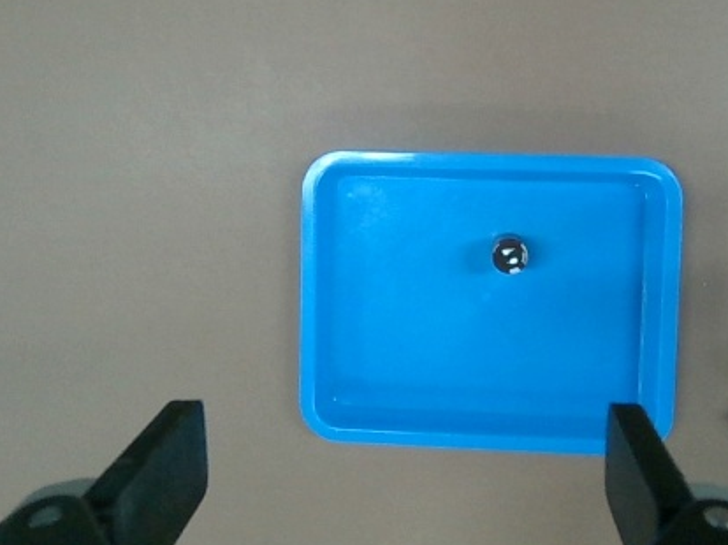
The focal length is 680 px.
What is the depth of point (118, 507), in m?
0.115
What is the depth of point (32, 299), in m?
0.655
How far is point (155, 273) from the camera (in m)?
0.647
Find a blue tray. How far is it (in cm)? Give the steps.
Location: (433, 347)
Endpoints: (301, 296), (676, 307)
Size in pixels = √((676 − 301)² + (307 − 296)²) = 375 px
True size ≈ 33.2 cm
Depth = focal length × true size ÷ size in pixels = 680 × 33.2 ÷ 375 = 60.2 cm
